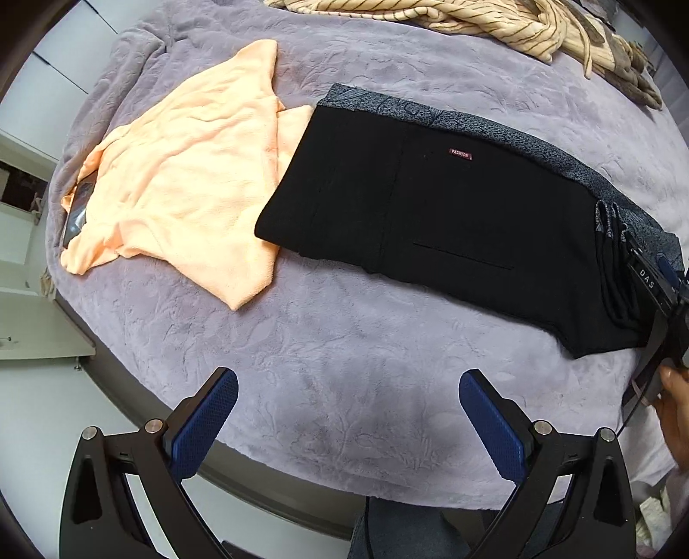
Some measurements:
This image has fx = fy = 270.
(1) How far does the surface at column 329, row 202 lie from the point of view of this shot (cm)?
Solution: 21.5 centimetres
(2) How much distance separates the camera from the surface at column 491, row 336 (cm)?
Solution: 20.5 centimetres
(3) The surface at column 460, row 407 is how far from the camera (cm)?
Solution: 20.2 centimetres
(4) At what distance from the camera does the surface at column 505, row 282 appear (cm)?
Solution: 19.8 centimetres
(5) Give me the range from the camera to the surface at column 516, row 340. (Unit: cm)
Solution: 20.0 centimetres
